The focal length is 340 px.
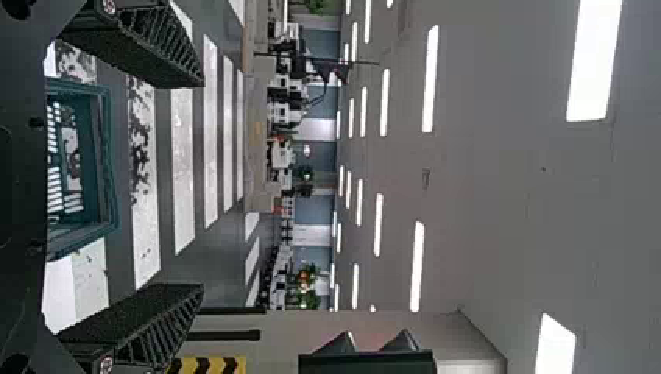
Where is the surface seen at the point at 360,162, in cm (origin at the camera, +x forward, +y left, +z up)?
(895.0, -79.8, 59.7)

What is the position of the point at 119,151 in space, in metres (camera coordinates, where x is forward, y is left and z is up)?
(2.128, 1.339, 0.213)

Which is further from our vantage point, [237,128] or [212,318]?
[237,128]

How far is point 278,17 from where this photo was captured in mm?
9094

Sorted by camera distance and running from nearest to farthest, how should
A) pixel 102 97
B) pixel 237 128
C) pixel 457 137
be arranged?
pixel 102 97 → pixel 457 137 → pixel 237 128

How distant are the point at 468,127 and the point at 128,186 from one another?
288.1 cm

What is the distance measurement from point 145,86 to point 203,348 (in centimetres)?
199.3

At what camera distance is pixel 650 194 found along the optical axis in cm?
147.4

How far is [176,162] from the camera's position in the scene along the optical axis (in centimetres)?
310.3

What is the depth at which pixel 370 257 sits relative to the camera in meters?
7.467

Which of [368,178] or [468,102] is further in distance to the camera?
[368,178]

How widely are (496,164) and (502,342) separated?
1.372 metres

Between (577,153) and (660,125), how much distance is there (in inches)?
17.83

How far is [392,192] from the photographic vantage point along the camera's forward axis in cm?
589.3

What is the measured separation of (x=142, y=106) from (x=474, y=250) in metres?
2.946

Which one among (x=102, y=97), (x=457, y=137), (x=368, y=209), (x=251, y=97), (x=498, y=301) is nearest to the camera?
(x=102, y=97)

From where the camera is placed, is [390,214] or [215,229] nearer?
[215,229]

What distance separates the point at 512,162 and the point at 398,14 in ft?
13.612

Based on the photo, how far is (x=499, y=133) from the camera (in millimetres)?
2689

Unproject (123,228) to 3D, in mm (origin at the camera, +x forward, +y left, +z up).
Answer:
(2209, 1359, -283)

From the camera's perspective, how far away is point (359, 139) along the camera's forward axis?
360.71 inches

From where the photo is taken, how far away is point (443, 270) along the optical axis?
11.992 feet

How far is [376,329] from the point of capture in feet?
9.456
